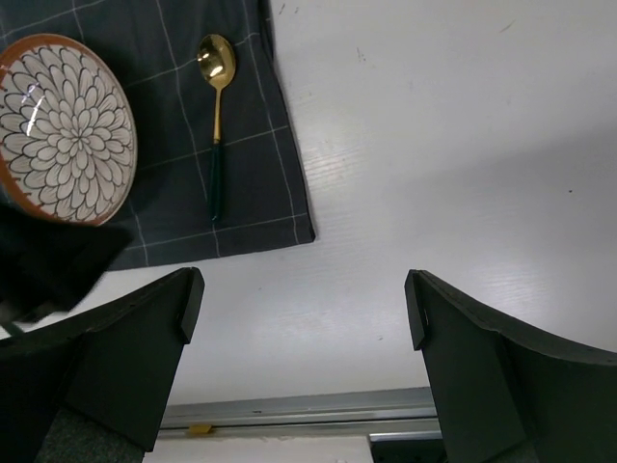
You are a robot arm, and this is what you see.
At which pixel can you see the cloth, and how far away, in meters? (x=260, y=193), 0.392 m
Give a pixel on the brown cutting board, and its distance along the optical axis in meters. No brown cutting board visible.
Where in the image can you see the spoon? (x=216, y=125)
Does this frame include the plate? Write 1 for yes and 0 for no. 1
